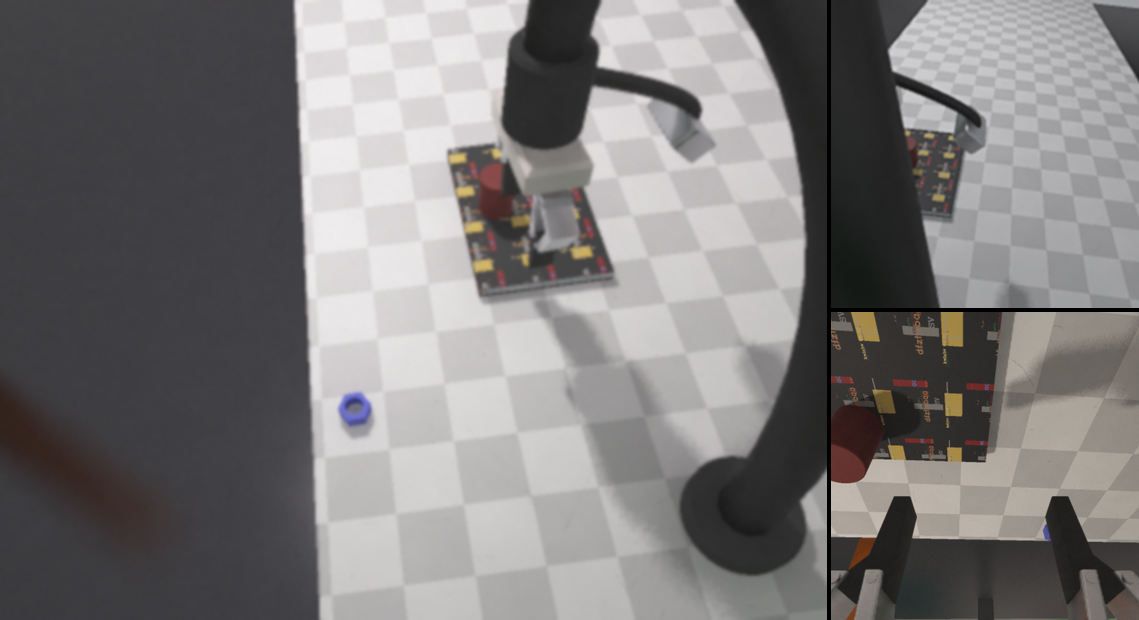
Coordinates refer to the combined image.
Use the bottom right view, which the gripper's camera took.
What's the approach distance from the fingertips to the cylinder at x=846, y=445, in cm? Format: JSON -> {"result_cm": 3.3}
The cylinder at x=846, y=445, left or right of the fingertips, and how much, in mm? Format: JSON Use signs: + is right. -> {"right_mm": -83}
